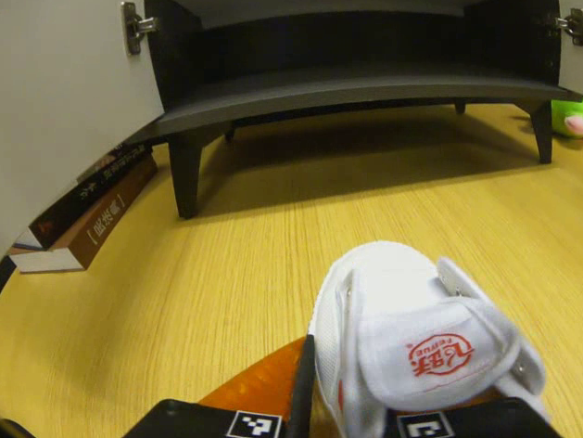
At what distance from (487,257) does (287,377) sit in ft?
0.590

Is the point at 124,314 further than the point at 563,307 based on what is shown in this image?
Yes

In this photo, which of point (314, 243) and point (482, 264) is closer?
point (482, 264)

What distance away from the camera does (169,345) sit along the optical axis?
19.0cm

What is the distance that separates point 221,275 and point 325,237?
9.6cm

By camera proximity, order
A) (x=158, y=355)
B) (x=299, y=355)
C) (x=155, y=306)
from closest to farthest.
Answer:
(x=299, y=355)
(x=158, y=355)
(x=155, y=306)

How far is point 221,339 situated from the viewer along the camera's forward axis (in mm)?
189

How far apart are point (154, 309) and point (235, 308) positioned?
7.8cm

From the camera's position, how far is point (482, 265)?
0.612ft

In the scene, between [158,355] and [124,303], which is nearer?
[158,355]

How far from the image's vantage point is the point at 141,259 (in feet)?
0.918

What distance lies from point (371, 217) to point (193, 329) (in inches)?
7.29

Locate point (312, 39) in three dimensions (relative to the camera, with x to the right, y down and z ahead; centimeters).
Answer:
(1.9, -33.4, 40.6)

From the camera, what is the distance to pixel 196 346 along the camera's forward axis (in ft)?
0.612

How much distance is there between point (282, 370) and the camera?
0.383 feet

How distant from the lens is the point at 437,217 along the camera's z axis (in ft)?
0.803

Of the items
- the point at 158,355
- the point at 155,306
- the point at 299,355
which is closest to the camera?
the point at 299,355

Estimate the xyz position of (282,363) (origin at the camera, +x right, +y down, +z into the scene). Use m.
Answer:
(-0.007, 0.075, 0.123)

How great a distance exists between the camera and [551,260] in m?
0.167

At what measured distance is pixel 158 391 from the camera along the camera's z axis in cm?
15.8

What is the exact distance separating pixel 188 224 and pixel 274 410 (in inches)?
10.22

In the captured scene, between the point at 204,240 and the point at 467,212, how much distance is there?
25.5 centimetres

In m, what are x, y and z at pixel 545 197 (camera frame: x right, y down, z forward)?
(0.263, -0.026, 0.226)
